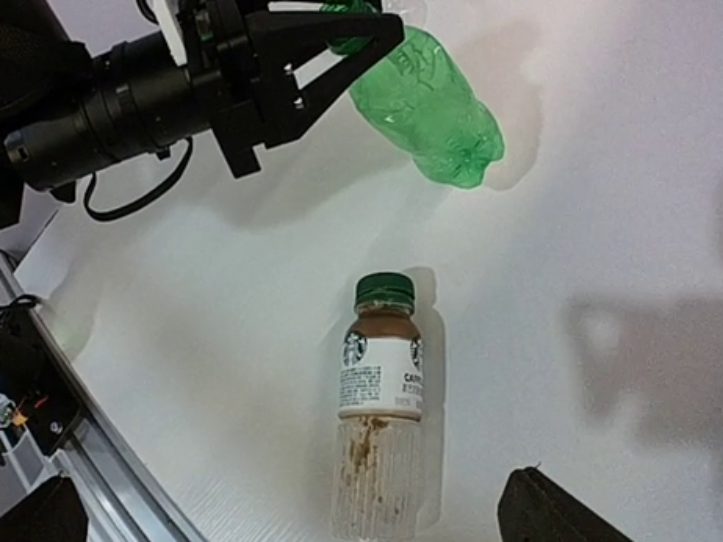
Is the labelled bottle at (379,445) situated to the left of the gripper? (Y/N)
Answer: N.
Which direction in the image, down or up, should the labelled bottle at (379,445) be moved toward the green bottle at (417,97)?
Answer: Up.
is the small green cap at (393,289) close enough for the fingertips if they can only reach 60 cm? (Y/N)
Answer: Y.
